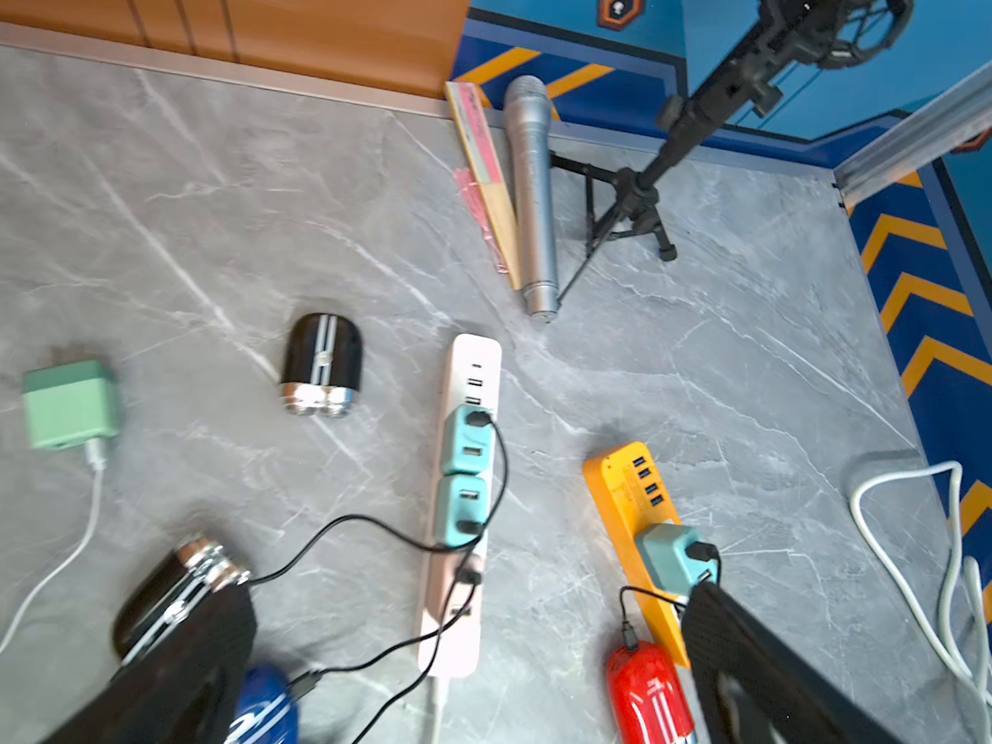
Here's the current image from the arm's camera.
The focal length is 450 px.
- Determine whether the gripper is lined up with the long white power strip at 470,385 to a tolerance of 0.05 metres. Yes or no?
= no
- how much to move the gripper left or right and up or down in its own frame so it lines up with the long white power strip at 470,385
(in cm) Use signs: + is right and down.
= -0.1, 9.3
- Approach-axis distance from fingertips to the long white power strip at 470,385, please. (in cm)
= 24.3
